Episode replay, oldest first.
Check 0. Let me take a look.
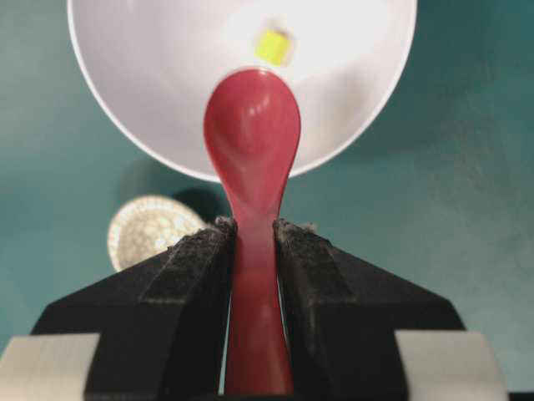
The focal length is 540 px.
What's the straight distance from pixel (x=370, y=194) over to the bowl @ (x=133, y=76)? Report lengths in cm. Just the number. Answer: 15.4
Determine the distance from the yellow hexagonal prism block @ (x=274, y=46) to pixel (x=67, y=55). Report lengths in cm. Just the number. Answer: 12.7
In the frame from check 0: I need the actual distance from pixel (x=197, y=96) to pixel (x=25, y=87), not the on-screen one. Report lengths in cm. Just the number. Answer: 11.4
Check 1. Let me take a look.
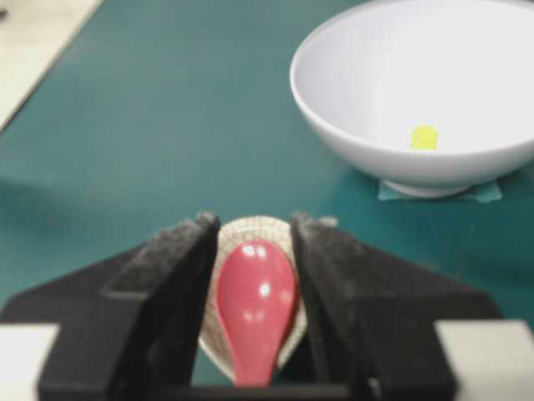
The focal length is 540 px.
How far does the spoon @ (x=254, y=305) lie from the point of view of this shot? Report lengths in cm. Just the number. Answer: 26.4
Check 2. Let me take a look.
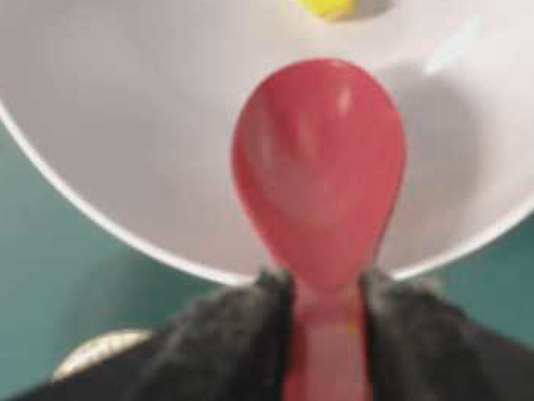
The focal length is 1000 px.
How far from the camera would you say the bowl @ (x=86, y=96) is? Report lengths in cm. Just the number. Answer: 23.5
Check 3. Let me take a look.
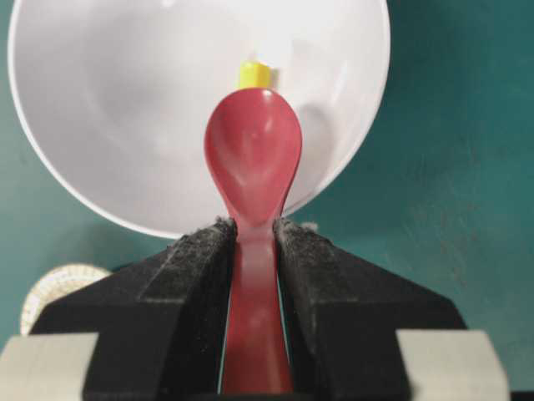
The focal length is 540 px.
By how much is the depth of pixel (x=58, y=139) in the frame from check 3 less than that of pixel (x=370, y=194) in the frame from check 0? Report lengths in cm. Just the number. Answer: 11.1
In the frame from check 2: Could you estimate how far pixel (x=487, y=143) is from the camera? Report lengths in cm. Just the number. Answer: 22.1
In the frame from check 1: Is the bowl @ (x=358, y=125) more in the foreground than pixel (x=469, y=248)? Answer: No.
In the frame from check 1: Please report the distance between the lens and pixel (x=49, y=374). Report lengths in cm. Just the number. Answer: 7.2
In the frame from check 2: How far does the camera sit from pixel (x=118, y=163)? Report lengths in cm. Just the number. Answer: 22.9
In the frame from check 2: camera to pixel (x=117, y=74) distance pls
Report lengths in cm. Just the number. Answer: 24.4
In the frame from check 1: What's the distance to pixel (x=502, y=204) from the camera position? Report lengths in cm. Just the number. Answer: 30.5
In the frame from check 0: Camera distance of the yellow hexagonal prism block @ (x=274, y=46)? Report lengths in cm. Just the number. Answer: 27.6
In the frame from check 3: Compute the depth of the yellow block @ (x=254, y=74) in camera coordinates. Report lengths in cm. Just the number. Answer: 23.9
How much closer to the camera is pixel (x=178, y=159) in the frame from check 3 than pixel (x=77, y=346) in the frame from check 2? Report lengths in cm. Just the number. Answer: 6.2
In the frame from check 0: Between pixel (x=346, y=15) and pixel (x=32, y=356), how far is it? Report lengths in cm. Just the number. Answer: 24.2
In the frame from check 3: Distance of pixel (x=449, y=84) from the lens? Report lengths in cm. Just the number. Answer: 26.4
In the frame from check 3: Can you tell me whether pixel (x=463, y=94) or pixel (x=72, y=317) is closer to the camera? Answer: pixel (x=72, y=317)
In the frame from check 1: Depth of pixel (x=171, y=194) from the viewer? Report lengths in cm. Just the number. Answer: 35.1
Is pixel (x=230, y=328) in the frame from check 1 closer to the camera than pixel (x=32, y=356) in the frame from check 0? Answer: No.
